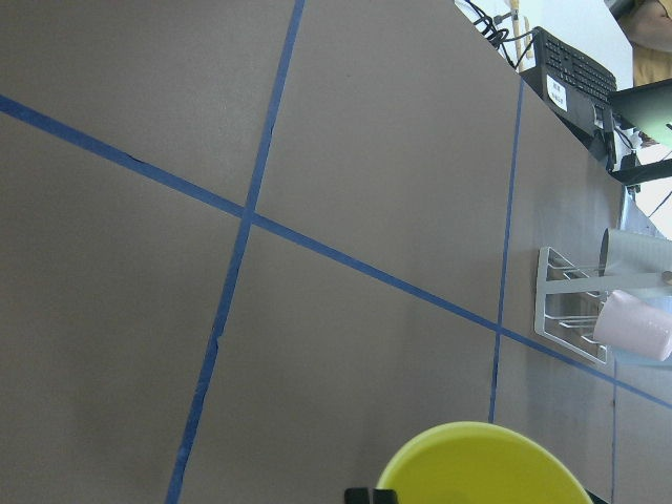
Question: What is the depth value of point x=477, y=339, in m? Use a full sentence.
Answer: In camera coordinates, point x=477, y=339 has a depth of 0.605m.

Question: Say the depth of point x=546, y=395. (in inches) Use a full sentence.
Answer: From where the picture was taken, point x=546, y=395 is about 27.9in away.

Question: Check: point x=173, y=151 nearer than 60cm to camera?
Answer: Yep

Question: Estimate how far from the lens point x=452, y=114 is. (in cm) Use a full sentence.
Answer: From where the picture was taken, point x=452, y=114 is about 61.9cm away.

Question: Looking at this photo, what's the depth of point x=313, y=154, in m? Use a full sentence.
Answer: Along the camera's viewing axis, point x=313, y=154 is 0.457m out.

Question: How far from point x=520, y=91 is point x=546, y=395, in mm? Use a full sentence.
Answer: A straight line from point x=546, y=395 to point x=520, y=91 would be 458mm long.

